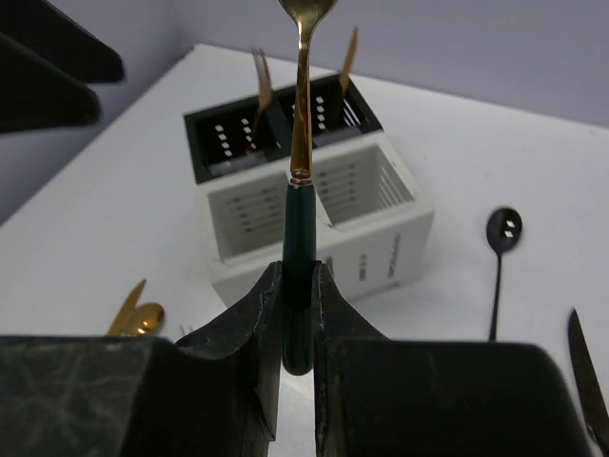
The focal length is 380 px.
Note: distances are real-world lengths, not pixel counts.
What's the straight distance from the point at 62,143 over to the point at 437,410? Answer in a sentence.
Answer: distance from the point at 62,143 to the point at 437,410 is roughly 0.713 meters
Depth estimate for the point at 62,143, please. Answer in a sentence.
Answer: The camera is separated from the point at 62,143 by 0.593 meters.
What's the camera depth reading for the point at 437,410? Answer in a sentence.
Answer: The distance between the camera and the point at 437,410 comes out to 0.030 meters.
